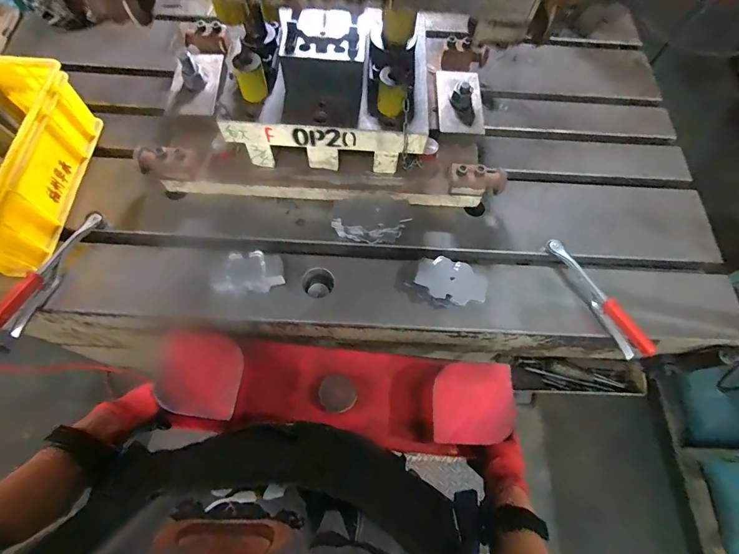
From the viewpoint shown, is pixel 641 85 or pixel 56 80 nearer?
pixel 56 80

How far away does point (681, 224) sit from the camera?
2.435 feet

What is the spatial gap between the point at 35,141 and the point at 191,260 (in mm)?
287

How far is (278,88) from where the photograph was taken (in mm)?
591

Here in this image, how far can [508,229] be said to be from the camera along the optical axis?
66.3 centimetres

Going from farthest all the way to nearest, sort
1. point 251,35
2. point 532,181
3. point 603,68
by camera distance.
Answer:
1. point 603,68
2. point 532,181
3. point 251,35

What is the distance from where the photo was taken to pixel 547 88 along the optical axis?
856 mm

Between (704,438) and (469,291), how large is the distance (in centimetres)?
174.8

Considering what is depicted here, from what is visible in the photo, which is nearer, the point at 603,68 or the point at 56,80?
the point at 56,80

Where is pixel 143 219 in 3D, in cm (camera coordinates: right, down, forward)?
(-40.1, -10.2, 65.6)

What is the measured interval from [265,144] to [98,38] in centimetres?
61.8

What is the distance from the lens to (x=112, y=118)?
2.432ft

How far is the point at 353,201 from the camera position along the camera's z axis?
626mm

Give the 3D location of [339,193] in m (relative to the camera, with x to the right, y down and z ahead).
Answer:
(-0.052, -0.142, 0.633)

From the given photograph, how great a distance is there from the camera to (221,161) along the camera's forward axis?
651 mm

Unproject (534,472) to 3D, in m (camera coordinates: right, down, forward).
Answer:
(0.721, 0.854, 1.616)

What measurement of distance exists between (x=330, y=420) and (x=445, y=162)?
494 millimetres

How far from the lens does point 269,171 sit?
0.650m

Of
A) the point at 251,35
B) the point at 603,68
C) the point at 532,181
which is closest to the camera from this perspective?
the point at 251,35

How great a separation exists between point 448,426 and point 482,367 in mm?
101

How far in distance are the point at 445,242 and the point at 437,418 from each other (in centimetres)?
28.5

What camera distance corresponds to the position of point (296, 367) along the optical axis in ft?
2.064
